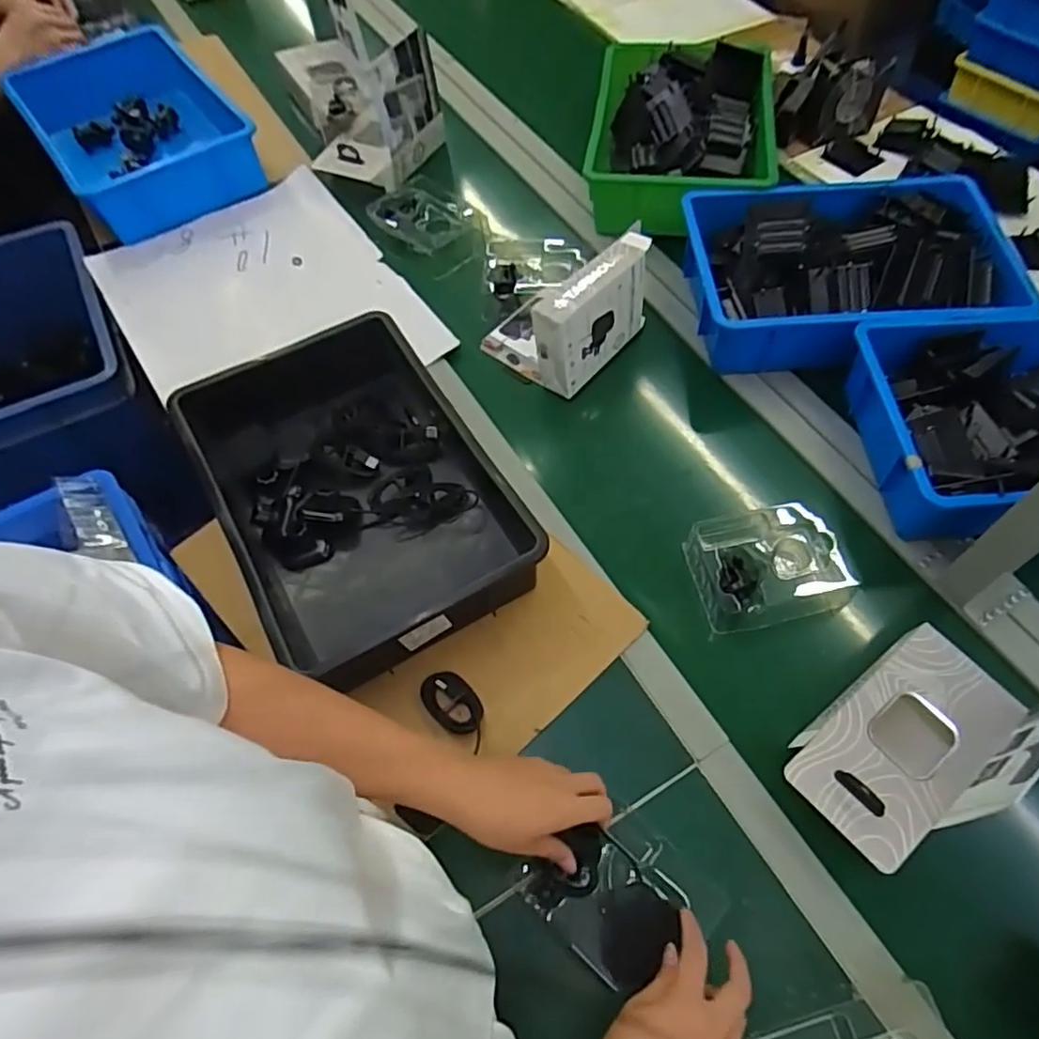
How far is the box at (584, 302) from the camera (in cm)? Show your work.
Edge pixels: (651, 243), (536, 358)
Actual size: about 21.0 cm
Apparent size = sqrt((651 - 536)^2 + (358 - 243)^2) = 163 px
Focal length: about 630 px
Depth = focal length * actual size / apparent size = 630 * 21.0 / 163 = 81.2 cm
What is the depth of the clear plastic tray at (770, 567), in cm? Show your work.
Edge pixels: (694, 584), (840, 548)
Actual size: about 16.8 cm
Apparent size = sqrt((840 - 694)^2 + (584 - 548)^2) = 150 px
Depth = focal length * actual size / apparent size = 630 * 16.8 / 150 = 70.6 cm
